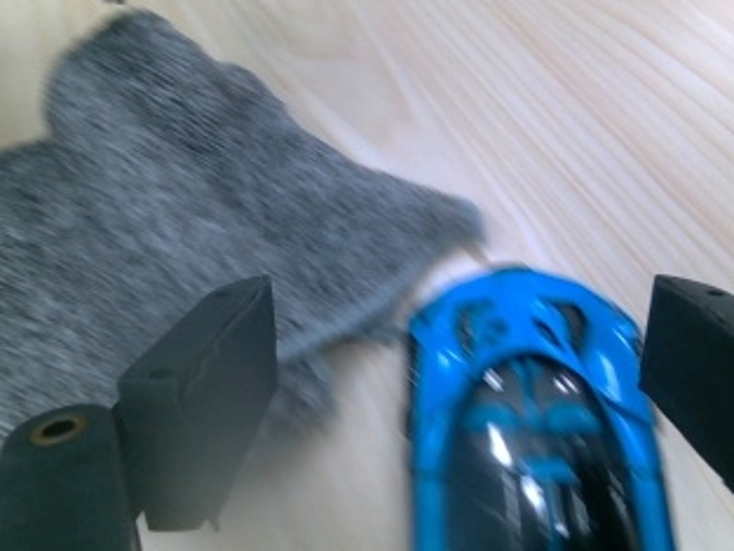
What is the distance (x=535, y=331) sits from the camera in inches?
5.56

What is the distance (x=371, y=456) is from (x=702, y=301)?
0.353 feet

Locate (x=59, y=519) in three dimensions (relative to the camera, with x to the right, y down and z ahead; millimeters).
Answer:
(-28, 22, 49)

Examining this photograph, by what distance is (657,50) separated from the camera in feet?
0.678

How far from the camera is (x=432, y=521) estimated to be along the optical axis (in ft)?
0.401

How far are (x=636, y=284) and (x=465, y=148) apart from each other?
0.082 metres

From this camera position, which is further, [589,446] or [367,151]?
[367,151]

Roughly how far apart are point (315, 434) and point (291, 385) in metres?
0.025

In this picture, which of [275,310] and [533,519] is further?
[275,310]

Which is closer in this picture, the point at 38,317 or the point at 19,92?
the point at 38,317

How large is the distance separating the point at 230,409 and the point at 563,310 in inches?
4.13

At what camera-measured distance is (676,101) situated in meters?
0.194

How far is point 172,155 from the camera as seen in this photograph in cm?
16.7

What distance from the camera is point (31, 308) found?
0.163 m

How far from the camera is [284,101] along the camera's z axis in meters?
0.225

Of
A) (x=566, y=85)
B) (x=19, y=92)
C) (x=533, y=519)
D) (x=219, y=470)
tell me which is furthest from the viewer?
(x=19, y=92)

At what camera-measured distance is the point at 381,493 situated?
0.492 ft

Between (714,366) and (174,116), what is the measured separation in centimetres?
16.3

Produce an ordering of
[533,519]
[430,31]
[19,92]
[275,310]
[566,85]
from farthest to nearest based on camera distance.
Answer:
[19,92], [430,31], [566,85], [275,310], [533,519]

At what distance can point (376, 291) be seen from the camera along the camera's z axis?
6.39 inches

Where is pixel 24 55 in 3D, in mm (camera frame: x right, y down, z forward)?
(-168, -109, 266)

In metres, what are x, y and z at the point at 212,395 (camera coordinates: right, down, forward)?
(-0.020, 0.016, 0.070)

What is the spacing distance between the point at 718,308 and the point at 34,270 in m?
0.181
